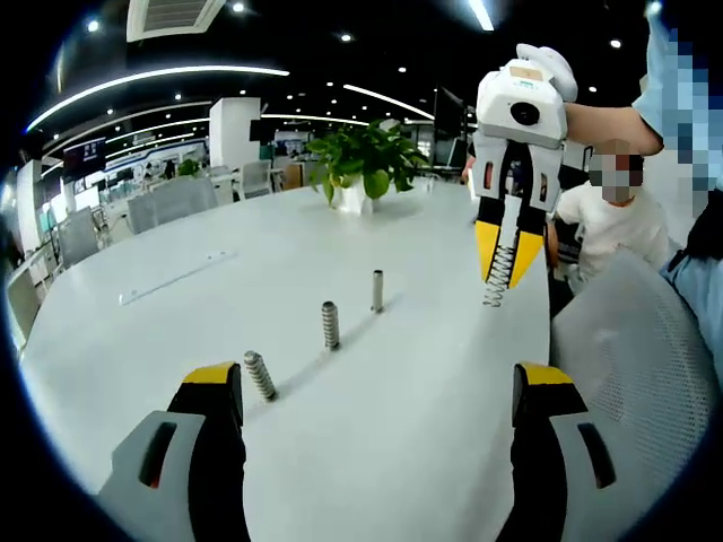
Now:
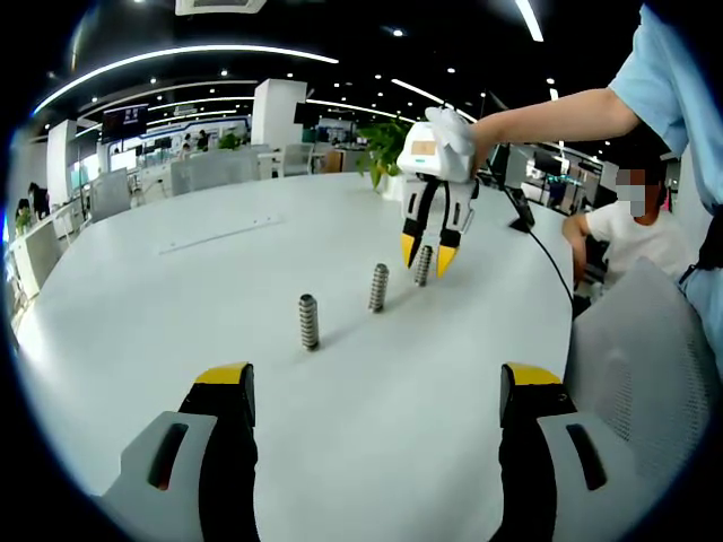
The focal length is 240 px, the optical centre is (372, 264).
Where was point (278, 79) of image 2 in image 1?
[231, 97]
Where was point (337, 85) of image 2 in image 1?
[290, 97]
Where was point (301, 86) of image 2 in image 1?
[254, 102]
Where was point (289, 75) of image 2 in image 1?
[242, 92]
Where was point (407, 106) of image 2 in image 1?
[361, 110]
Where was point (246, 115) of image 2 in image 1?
[204, 137]
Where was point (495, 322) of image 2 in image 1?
[465, 338]
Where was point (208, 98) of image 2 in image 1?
[164, 124]
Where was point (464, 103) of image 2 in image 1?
[419, 100]
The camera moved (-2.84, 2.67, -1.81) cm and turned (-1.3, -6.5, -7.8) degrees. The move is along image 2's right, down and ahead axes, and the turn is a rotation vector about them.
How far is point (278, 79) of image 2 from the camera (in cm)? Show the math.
Same point in image 1: (231, 97)
Lens distortion: too large to triangulate
Estimated depth ~ 404.1 cm
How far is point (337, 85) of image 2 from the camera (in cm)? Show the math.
Same point in image 1: (290, 97)
Lens distortion: too large to triangulate
Estimated depth ~ 491.0 cm
